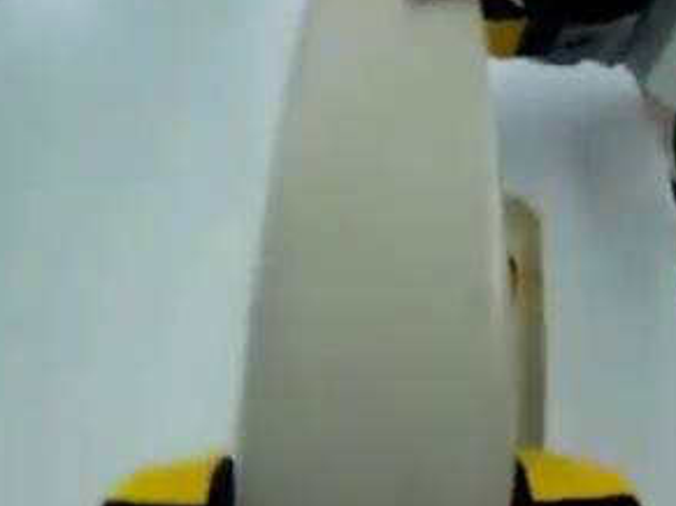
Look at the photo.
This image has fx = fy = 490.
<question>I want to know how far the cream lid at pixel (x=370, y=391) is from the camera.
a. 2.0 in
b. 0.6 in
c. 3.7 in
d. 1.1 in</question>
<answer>c</answer>
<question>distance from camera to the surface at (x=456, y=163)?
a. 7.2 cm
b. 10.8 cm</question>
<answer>b</answer>
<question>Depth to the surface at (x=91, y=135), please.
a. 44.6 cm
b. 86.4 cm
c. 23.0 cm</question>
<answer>c</answer>
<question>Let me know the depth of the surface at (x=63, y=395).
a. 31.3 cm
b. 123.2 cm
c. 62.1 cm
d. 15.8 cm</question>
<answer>d</answer>
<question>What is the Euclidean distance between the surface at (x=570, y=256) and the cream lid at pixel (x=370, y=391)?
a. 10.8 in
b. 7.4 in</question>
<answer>b</answer>
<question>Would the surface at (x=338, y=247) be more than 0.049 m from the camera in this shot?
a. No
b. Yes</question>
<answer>b</answer>
